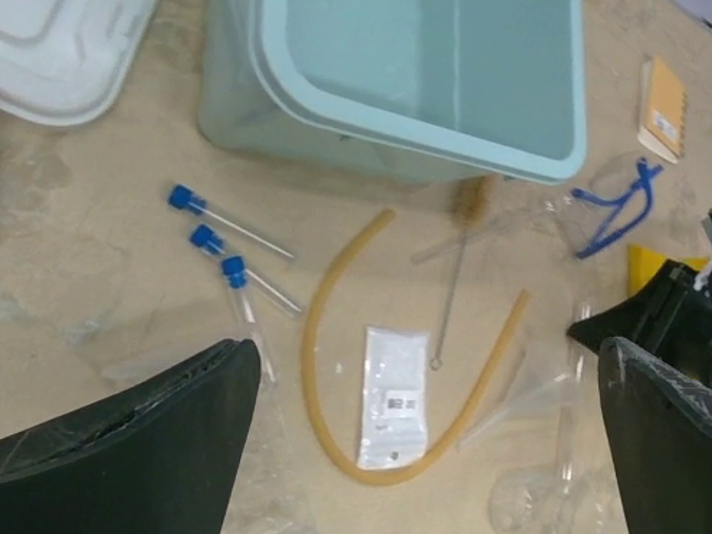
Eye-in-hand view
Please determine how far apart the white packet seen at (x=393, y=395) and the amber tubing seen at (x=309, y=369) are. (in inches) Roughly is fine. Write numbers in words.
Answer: three inches
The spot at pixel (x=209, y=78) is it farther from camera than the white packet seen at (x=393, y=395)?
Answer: nope
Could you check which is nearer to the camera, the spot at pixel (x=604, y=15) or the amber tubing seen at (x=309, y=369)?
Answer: the amber tubing seen at (x=309, y=369)
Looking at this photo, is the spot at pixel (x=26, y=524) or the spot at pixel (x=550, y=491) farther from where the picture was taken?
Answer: the spot at pixel (x=550, y=491)
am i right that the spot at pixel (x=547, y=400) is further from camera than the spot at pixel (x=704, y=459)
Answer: yep
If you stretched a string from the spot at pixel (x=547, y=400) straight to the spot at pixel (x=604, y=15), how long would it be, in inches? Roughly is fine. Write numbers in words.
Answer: seventeen inches
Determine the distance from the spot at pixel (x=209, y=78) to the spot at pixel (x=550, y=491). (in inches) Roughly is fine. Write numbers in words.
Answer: seventeen inches
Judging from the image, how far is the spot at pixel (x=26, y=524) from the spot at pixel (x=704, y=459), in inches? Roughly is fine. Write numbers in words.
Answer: three inches
